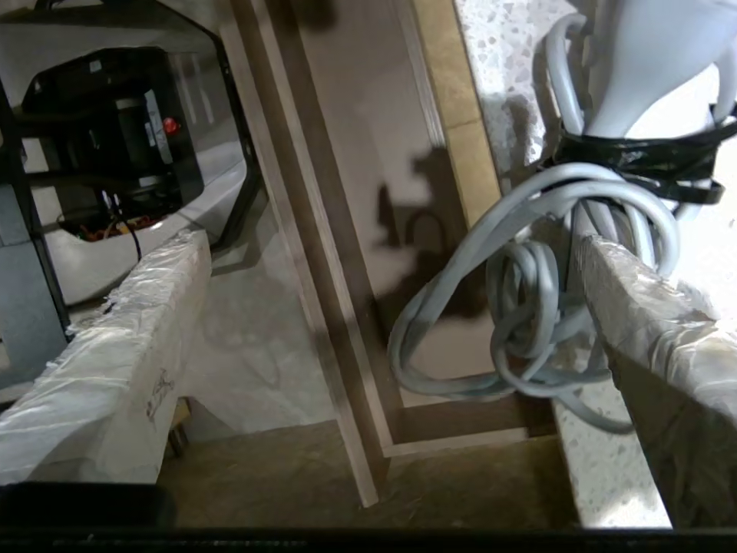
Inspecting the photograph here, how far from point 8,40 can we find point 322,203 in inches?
24.43

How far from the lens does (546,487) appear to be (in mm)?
696

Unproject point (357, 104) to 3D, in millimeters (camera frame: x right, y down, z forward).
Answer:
(-18, -265, 762)

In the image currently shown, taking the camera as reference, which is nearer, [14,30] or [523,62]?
[523,62]

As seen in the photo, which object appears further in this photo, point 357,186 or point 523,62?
point 357,186

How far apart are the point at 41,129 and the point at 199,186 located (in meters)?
0.299

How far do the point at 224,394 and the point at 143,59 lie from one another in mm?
720

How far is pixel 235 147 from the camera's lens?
80.9cm

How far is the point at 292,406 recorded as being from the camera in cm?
112.6

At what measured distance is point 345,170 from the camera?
76.7 centimetres

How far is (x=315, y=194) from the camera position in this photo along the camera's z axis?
2.204 ft

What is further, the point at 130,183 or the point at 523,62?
the point at 130,183

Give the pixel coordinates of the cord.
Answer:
(530, 322)

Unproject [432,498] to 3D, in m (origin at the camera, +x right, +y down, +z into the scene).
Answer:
(0.094, 0.329, 0.736)

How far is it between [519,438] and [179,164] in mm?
690

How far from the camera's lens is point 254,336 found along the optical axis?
43.32 inches

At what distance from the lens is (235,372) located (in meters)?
1.129

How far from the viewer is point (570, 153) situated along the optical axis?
0.622 feet
